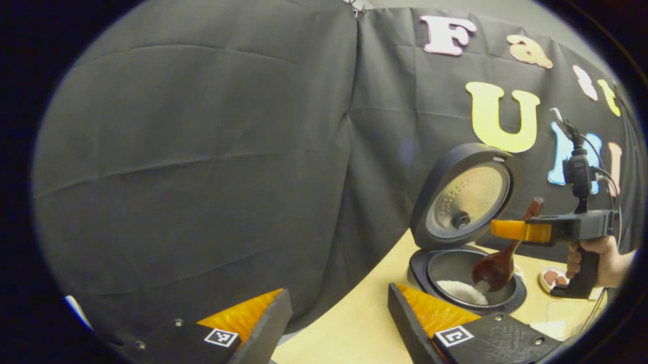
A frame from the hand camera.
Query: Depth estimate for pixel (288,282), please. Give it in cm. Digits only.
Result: 80.8
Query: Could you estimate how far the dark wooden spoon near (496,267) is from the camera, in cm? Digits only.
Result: 20.2
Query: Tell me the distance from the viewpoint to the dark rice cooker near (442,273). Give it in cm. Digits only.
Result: 39.0
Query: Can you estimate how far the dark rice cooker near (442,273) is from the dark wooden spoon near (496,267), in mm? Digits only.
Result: 218
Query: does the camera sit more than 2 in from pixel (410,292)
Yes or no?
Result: Yes
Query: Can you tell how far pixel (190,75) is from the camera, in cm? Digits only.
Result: 43.6
